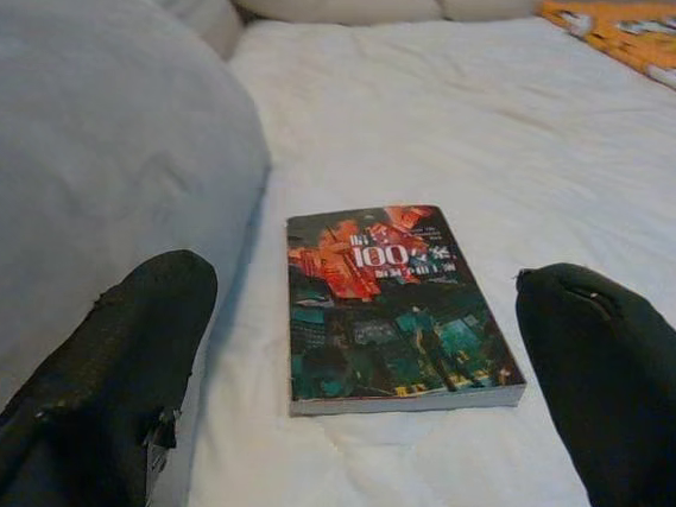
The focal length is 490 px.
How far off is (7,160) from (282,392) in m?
0.20

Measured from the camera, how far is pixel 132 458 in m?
0.07

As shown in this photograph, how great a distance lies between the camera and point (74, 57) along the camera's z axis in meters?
0.25

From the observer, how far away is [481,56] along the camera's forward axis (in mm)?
888

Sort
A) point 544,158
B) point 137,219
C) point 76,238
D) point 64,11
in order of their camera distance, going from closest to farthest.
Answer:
point 76,238
point 137,219
point 64,11
point 544,158

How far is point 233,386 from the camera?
0.31 metres

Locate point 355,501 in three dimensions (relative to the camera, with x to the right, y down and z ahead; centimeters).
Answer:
(1.0, 13.4, 26.3)

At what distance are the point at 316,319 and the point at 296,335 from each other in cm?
2.0

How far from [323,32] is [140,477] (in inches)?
41.41

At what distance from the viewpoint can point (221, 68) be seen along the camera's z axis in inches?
15.76

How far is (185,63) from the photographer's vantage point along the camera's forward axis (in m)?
0.34

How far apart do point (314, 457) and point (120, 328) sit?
0.768ft

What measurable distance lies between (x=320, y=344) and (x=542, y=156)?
1.322ft

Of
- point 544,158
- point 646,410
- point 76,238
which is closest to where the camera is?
point 646,410

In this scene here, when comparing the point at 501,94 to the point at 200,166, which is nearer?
the point at 200,166

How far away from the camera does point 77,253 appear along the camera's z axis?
0.20 m

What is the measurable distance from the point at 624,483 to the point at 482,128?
62.2 centimetres

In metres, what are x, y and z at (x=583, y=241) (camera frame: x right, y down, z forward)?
(0.226, -0.011, 0.447)

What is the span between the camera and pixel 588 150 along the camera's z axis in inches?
23.41

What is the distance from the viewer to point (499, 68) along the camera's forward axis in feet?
2.75

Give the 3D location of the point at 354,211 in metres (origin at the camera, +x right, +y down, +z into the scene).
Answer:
(0.015, -0.038, 0.448)

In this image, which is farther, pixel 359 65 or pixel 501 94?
pixel 359 65

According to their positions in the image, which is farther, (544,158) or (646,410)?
(544,158)
